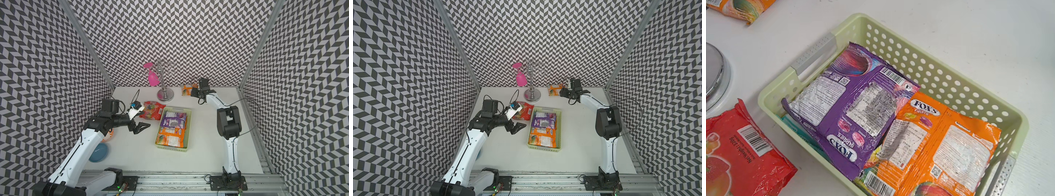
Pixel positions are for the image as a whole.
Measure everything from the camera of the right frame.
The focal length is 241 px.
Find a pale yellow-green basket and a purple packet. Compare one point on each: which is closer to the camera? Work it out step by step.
Pale yellow-green basket: at (967, 92), depth ≈ 35.5 cm
Purple packet: at (848, 101), depth ≈ 32.2 cm
Depths: 32.2 < 35.5
Closer to the camera: purple packet
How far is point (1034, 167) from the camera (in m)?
0.36
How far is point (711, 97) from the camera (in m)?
0.39
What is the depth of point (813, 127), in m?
0.31
